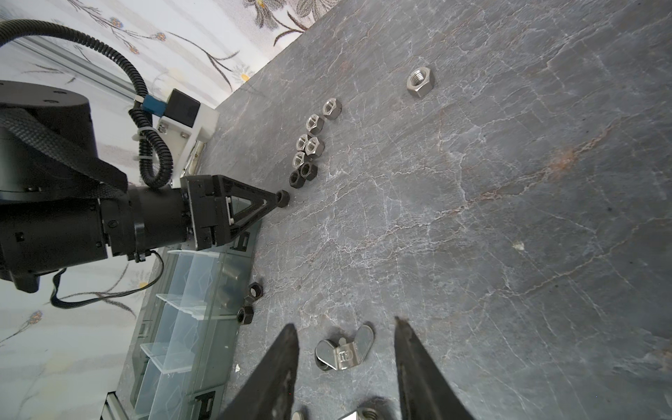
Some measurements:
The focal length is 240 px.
Q1. Quick one: pixel (285, 232) or pixel (551, 139), which is farther out from the camera?
A1. pixel (285, 232)

Q2. For this image, determine the depth of pixel (538, 62). Round it.
A2. approx. 18 cm

Q3. Tell me the distance between the camera and pixel (597, 304). Round it.
A3. approx. 13 cm

